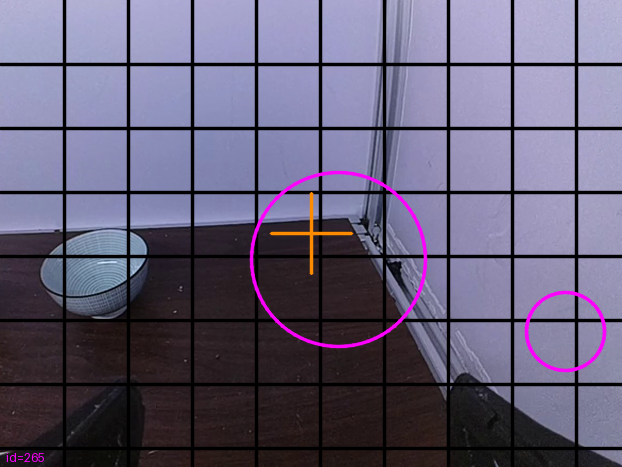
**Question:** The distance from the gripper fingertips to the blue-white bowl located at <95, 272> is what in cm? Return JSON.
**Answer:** {"result_cm": 31.7}

